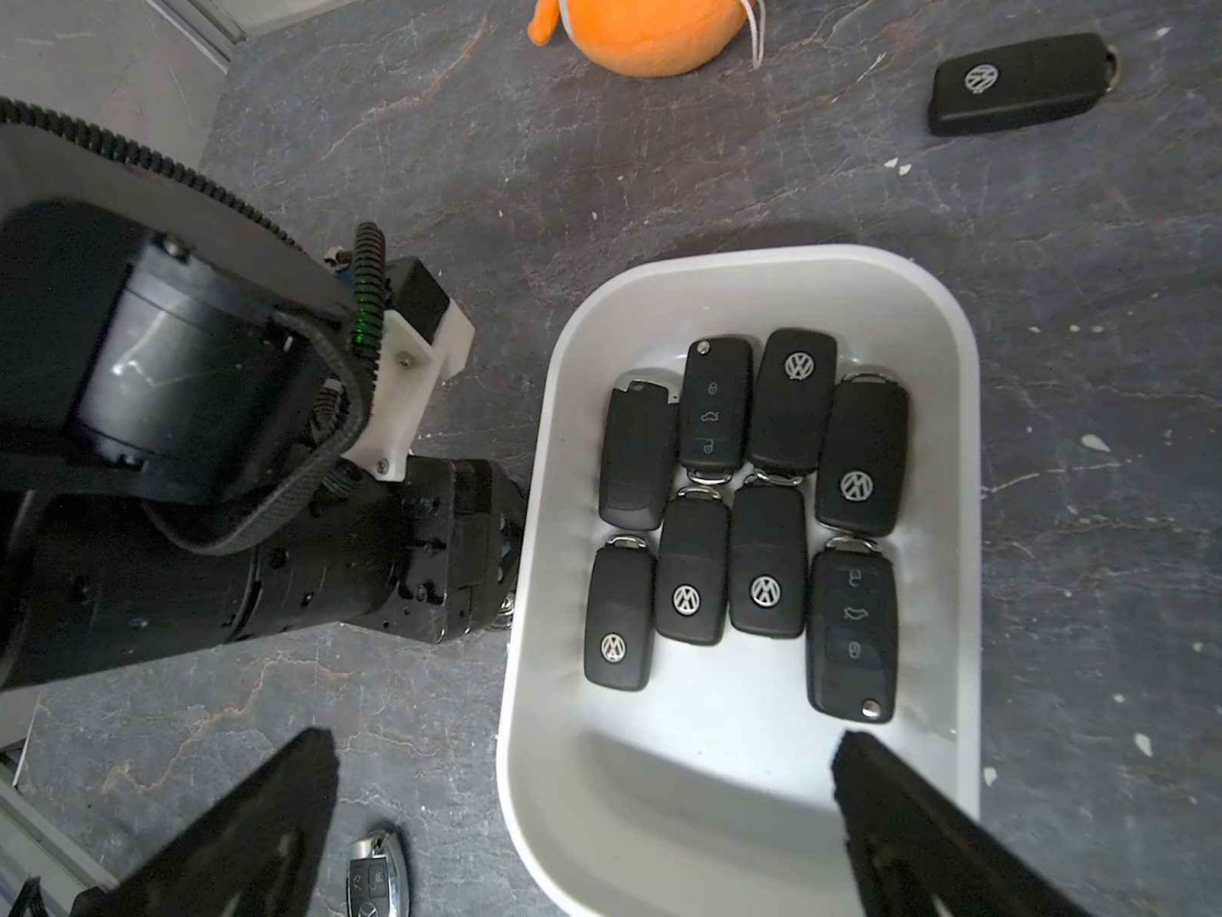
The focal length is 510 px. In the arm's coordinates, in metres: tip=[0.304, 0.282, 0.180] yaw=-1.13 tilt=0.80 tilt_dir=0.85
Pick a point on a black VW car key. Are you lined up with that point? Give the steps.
Black VW car key: pixel (800, 354)
Where the gripper would land if lowered straight down: (728, 664)
Offset right in the image ≈ 0.044 m
Offset up in the image ≈ 0.131 m
Image right, in the arm's axes = (cos(yaw), sin(yaw)) = (cos(-1.13), sin(-1.13)) = (0.427, -0.904)
Image up, in the arm's axes = (-sin(yaw), cos(yaw)) = (0.904, 0.427)
Move = offset right × image right + offset up × image up = 0.044 × (0.427, -0.904) + 0.131 × (0.904, 0.427) = (0.137, 0.016) m
Goal = tip + move = (0.304, 0.282) + (0.137, 0.016) = (0.441, 0.298) m
Distance to move = √(0.137² + 0.016²) = 0.138 m
Lined up (within 0.02 m)? 0.138 ≥ 0.02, so no
